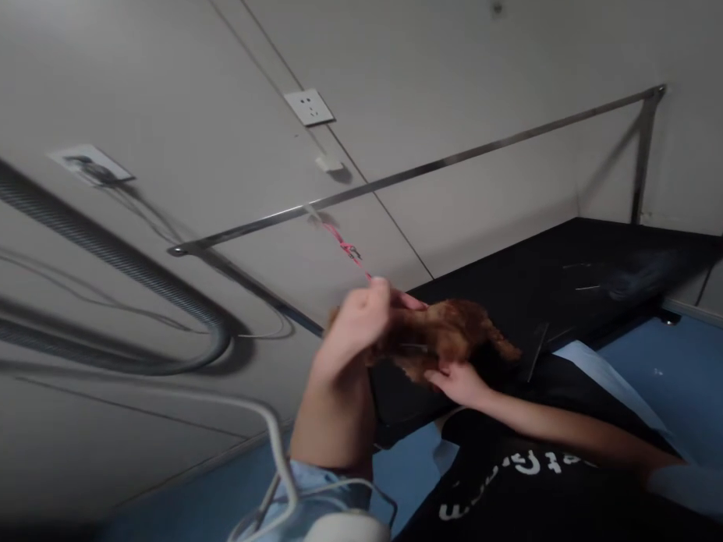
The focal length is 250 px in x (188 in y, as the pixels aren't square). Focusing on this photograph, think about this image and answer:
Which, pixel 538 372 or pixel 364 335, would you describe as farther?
pixel 538 372

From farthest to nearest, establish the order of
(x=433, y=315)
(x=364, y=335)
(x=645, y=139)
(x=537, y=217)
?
(x=537, y=217) → (x=645, y=139) → (x=433, y=315) → (x=364, y=335)

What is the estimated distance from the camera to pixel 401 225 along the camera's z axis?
3.253 feet

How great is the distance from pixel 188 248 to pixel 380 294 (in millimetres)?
540

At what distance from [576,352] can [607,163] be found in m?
0.977

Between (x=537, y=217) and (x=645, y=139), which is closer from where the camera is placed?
(x=645, y=139)

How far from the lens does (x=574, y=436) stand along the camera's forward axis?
0.765 ft

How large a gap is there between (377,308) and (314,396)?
135mm

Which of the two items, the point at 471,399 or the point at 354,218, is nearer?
the point at 471,399

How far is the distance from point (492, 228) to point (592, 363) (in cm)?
82.1

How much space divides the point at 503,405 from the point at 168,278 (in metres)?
1.216

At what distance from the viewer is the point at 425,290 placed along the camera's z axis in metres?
1.175

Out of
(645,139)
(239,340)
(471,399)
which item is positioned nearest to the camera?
(471,399)

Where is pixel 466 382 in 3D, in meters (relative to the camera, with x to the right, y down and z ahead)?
(0.154, 0.232, 0.350)

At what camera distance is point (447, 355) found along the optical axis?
0.341 metres

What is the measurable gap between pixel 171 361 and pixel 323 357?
1.151 metres

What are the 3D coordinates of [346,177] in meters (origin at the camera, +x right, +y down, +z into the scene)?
(-0.039, -0.390, 0.866)

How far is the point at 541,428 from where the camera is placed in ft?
0.846

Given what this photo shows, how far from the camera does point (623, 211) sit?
28.72 inches

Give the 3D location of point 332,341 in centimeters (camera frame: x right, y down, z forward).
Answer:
(-2.6, 9.3, 27.3)

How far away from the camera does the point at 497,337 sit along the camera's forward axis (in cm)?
56.5

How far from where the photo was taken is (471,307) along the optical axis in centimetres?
55.0

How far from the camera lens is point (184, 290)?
1167mm
